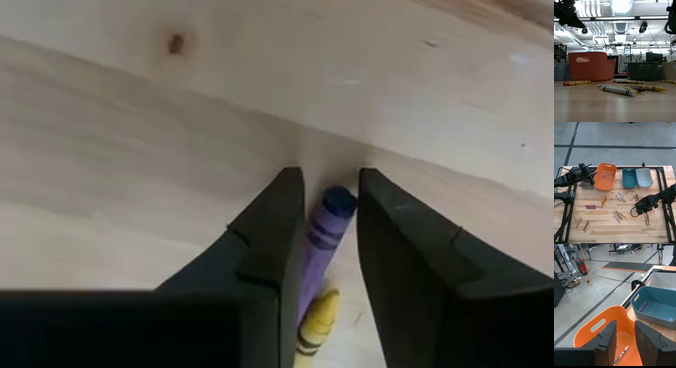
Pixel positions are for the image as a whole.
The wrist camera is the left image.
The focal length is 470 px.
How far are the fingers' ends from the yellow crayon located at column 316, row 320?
0.044 metres
